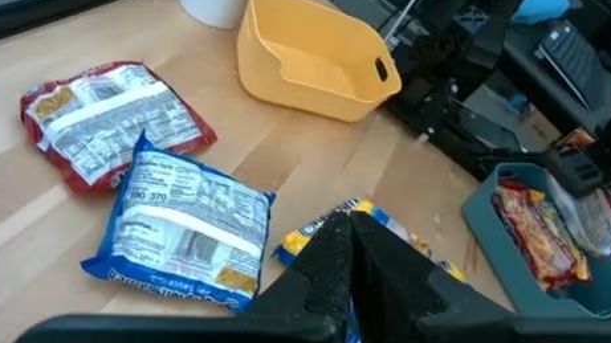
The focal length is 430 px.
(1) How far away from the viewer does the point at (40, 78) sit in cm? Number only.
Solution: 39.3
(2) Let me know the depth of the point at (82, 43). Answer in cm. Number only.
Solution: 44.4
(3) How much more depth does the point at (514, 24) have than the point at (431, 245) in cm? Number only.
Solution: 53.6
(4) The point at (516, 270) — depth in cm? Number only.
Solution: 52.3
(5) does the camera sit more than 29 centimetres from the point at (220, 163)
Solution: Yes.
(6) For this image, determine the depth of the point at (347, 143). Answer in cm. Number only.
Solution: 56.7
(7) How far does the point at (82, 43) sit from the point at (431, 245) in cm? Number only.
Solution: 45.7
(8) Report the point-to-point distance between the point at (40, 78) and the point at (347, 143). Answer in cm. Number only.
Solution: 35.3
